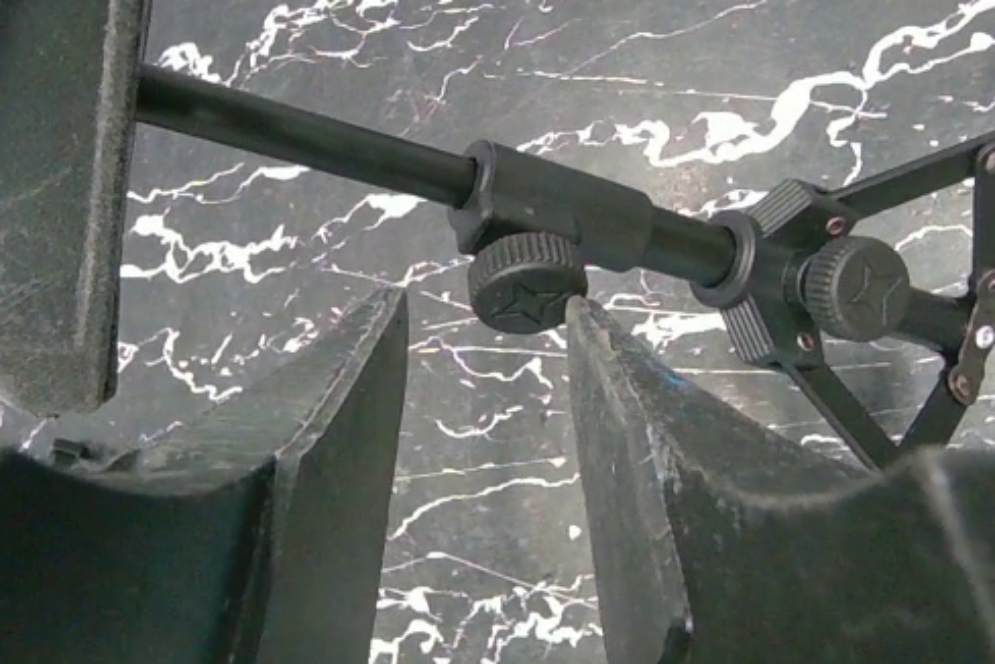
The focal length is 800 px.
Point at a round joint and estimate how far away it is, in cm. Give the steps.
Pixel: (525, 275)
Edge pixels: (469, 283), (587, 283)
Apparent size = 587 - 469 = 118 px
True size ≈ 2.2 cm
Distance = focal length · true size / apparent size = 800 · 2.2 / 118 = 14.9 cm
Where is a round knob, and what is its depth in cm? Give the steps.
Pixel: (857, 280)
Edge pixels: (849, 338), (864, 237)
Apparent size = √((864 - 849)² + (338 - 237)²) = 102 px
True size ≈ 2.2 cm
Distance = focal length · true size / apparent size = 800 · 2.2 / 102 = 17.3 cm
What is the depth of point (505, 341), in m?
0.34
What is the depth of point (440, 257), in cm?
36.8
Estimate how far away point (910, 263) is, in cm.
28.7
